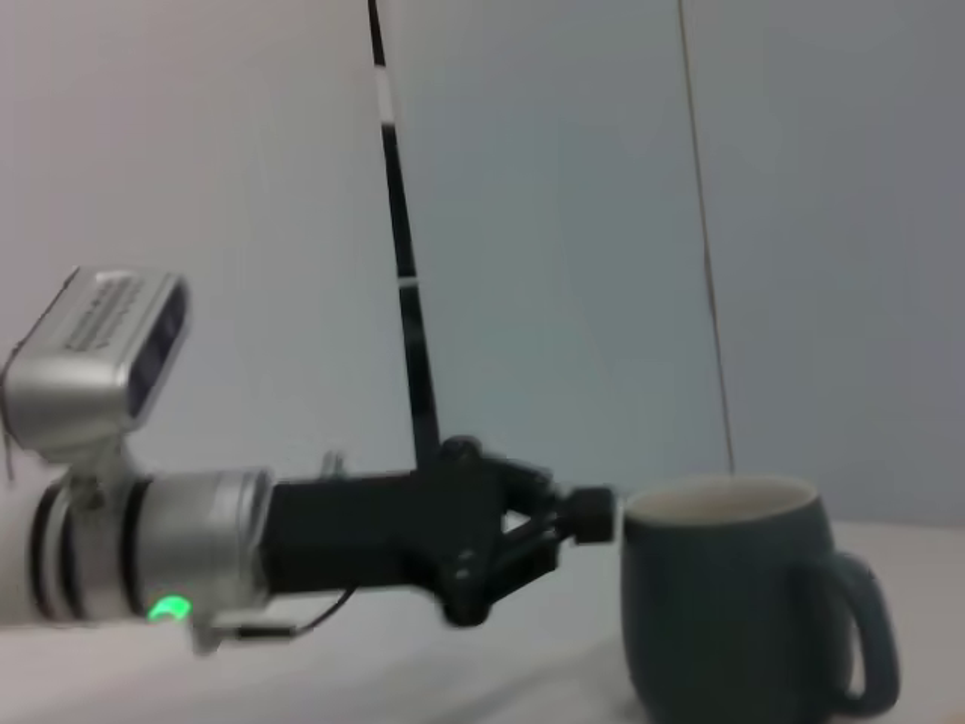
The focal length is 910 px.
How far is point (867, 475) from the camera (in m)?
0.650
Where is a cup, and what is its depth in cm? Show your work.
Location: (742, 599)
Edges: (621, 600), (884, 600)
Apparent span = 884 − 621 = 263 px
True span ≈ 10.0 cm
Depth = focal length × true span ÷ apparent span = 910 × 10.0 ÷ 263 = 34.6 cm
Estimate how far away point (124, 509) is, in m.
0.338
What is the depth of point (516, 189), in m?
0.886
